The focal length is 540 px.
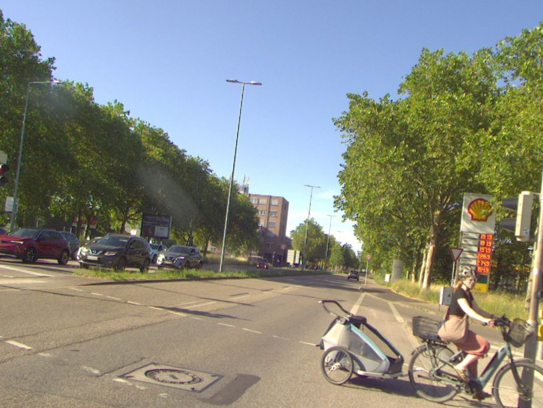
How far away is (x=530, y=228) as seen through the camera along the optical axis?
22.7 feet

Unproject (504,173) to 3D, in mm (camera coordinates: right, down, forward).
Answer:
(10514, -1299, 24150)

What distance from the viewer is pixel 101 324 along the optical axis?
9.16 m

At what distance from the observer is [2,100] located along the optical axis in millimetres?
42077

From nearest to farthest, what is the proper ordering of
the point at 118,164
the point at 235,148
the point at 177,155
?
1. the point at 235,148
2. the point at 118,164
3. the point at 177,155

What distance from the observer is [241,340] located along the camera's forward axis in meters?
9.72

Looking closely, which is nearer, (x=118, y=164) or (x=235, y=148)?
(x=235, y=148)

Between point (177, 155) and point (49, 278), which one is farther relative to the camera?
point (177, 155)

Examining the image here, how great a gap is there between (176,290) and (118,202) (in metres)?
49.1

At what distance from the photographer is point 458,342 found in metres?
6.40

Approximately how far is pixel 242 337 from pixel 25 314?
12.5 ft

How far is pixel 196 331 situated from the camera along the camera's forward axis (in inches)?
386

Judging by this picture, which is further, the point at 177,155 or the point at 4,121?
the point at 177,155

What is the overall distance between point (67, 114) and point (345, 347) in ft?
153

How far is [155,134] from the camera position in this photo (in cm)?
7373

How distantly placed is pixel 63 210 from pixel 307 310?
1935 inches

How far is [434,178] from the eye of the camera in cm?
3366

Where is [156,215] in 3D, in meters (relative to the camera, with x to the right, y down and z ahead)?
(-14.44, 1.49, 67.82)

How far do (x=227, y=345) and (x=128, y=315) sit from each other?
2913mm

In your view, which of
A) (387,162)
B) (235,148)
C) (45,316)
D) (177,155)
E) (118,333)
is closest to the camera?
(118,333)

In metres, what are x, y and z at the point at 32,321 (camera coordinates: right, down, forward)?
(-3.82, 1.81, 8.56)

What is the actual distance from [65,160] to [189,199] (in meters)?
29.9

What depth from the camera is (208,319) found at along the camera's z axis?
11995mm
